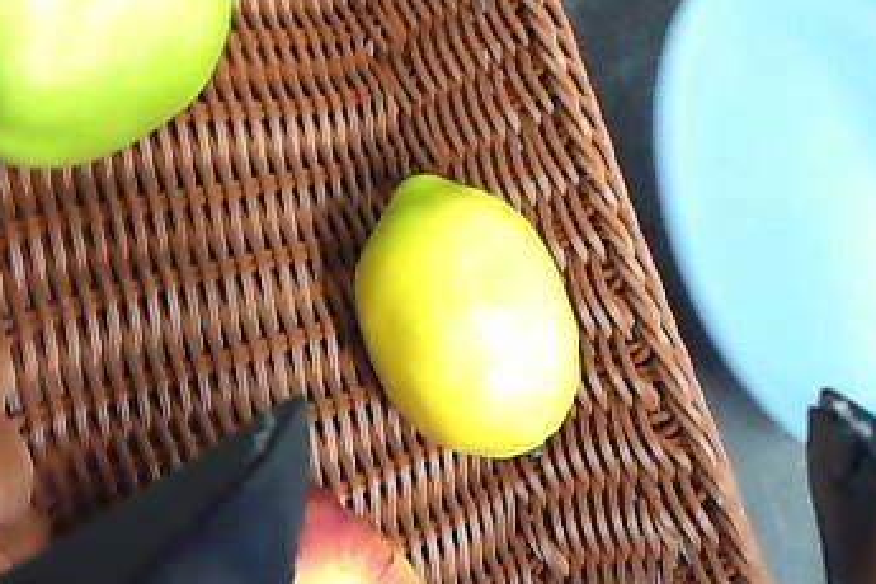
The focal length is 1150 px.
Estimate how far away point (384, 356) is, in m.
0.303
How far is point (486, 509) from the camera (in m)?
0.339
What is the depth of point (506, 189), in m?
0.346
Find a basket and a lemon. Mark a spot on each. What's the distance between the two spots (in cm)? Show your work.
Basket: pixel (620, 427), depth ≈ 33.3 cm
Lemon: pixel (465, 313), depth ≈ 29.3 cm
Offset across the image ≈ 5.6 cm
Depth offset = 33.3 - 29.3 = 4.0 cm
Total distance = √(offset across the image² + depth offset²) = √(5.6² + 4.0²) = 6.9 cm
